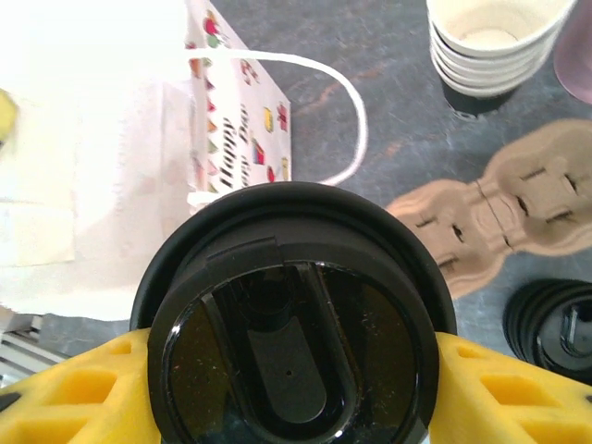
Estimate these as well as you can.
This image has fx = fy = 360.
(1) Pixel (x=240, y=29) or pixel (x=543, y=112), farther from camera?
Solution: Pixel (x=240, y=29)
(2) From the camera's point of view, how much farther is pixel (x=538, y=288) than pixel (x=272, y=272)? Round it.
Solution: About 22cm
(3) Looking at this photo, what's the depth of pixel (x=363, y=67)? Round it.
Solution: About 44cm
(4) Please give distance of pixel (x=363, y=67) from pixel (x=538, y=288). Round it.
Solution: About 31cm
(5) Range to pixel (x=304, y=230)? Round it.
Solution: About 9cm
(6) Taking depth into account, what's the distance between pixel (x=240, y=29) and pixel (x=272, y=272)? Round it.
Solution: About 52cm
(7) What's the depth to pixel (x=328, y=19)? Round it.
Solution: About 46cm
